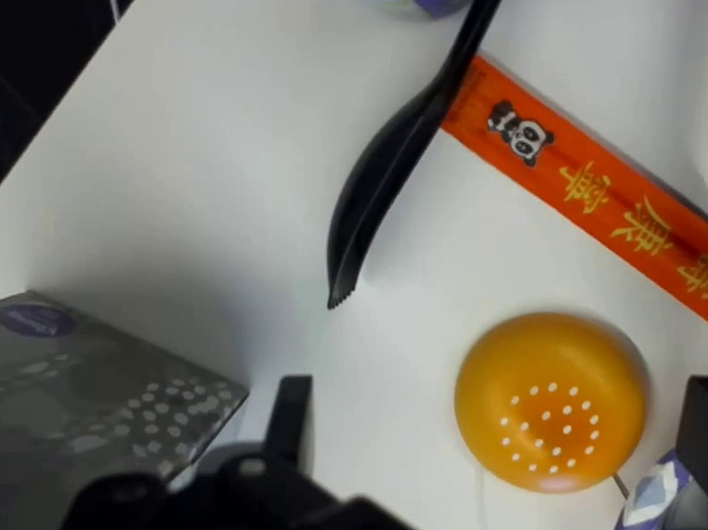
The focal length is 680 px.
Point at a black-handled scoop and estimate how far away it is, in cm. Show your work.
Pixel: (397, 146)
Edges: (382, 129), (424, 151)
Span in pixels = √((424 − 382)² + (151 − 129)²) = 47 px
Actual span ≈ 1.7 cm
Distance = focal length × actual span ÷ span in pixels = 680 × 1.7 ÷ 47 = 24.6 cm
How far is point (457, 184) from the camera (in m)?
0.255
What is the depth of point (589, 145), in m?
0.238
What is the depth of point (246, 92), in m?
0.261
